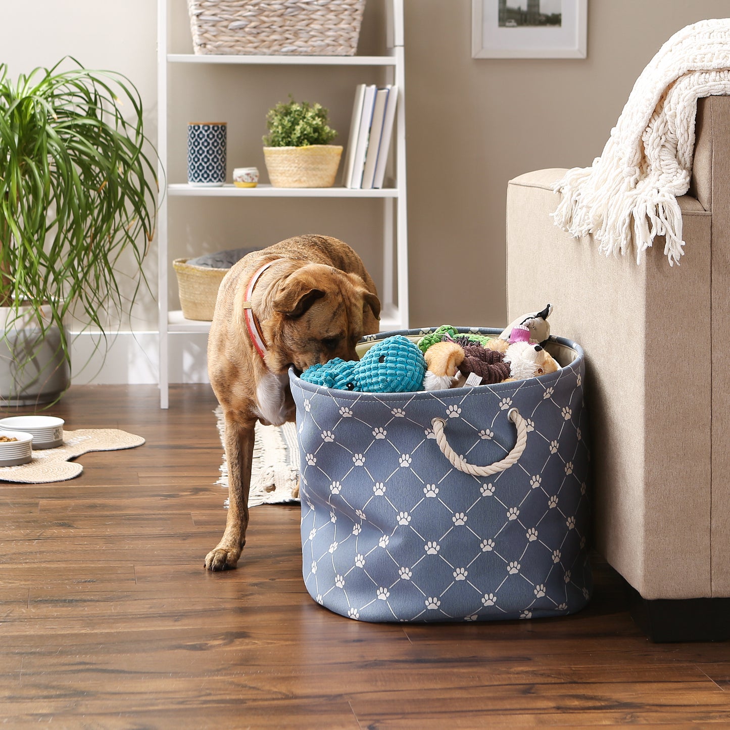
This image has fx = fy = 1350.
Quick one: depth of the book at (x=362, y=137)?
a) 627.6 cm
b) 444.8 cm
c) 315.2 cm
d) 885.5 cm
c) 315.2 cm
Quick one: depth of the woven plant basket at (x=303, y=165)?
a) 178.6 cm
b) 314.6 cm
b) 314.6 cm
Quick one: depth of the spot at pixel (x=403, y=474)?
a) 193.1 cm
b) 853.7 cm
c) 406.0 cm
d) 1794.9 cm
a) 193.1 cm
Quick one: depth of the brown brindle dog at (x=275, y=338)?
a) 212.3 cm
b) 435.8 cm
a) 212.3 cm
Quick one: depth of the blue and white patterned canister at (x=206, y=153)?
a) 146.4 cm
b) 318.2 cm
b) 318.2 cm
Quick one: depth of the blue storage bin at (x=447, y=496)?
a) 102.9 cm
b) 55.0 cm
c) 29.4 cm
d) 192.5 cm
d) 192.5 cm
